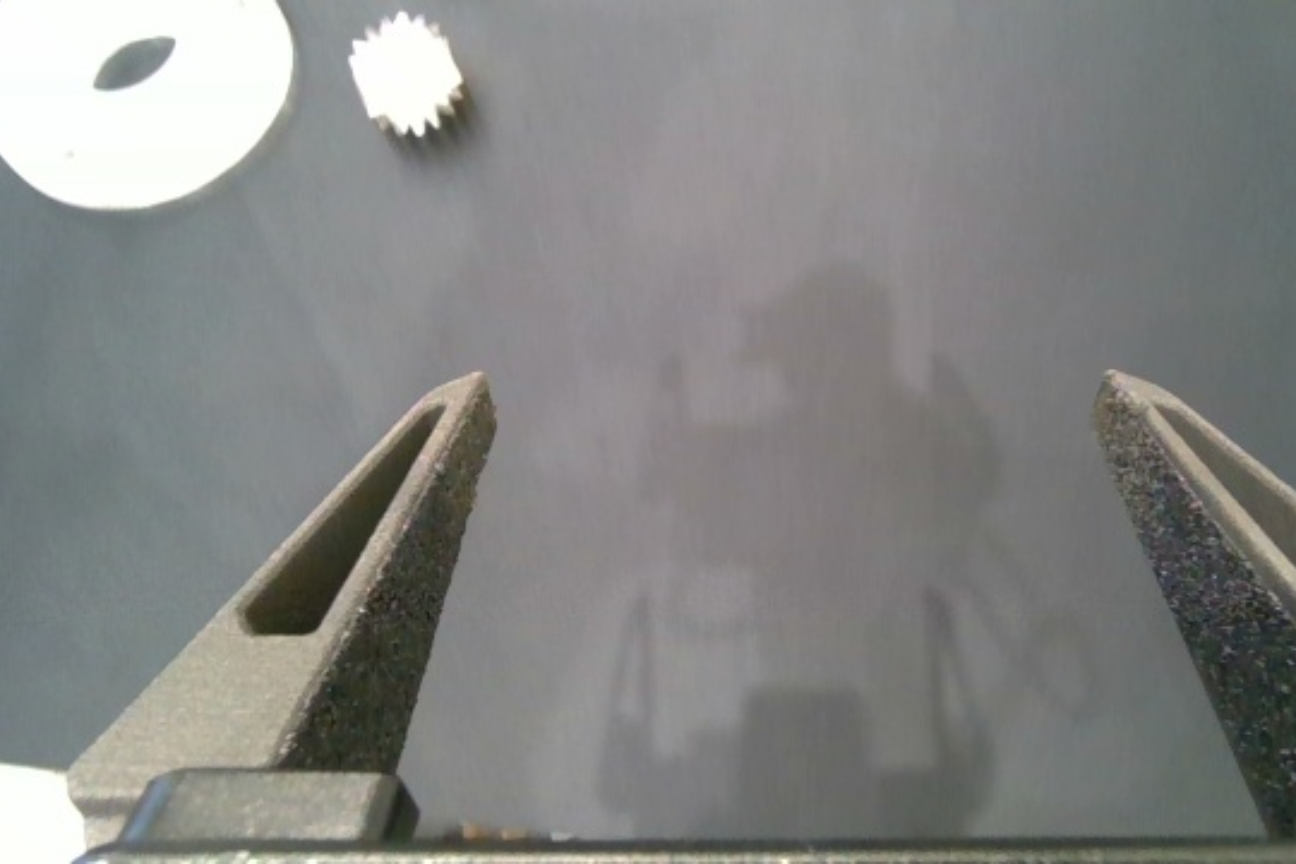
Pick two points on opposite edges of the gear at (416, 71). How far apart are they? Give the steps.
Actual size ≈ 4.0 cm
Edges: (361, 95), (452, 57)
Size in the image = √((452 - 361)² + (95 - 57)²) = 99 px
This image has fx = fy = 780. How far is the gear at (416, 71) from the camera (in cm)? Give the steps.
Distance from the camera = focal length · actual size / size in the image = 780 · 4.0 / 99 = 31.5 cm
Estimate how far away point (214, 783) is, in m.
0.062
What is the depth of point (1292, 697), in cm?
7.8
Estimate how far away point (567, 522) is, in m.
0.283
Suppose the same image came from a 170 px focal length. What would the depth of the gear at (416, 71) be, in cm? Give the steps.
Distance from the camera = focal length · actual size / size in the image = 170 · 4.0 / 99 = 6.9 cm
